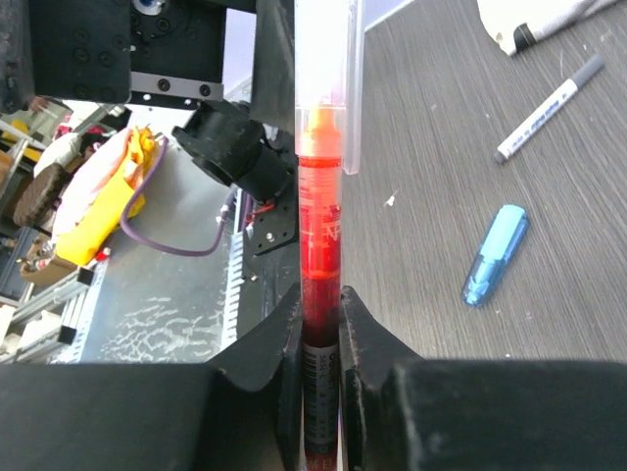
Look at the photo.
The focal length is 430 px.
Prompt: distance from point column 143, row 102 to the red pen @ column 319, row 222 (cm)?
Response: 15.6 centimetres

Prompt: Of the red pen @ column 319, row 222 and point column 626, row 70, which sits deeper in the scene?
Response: point column 626, row 70

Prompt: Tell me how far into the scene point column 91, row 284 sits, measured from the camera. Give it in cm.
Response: 79.8 centimetres

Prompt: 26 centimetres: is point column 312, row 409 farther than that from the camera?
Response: no

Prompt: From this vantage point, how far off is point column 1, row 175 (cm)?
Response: 355.4 centimetres

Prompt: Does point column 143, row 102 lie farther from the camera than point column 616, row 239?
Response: no

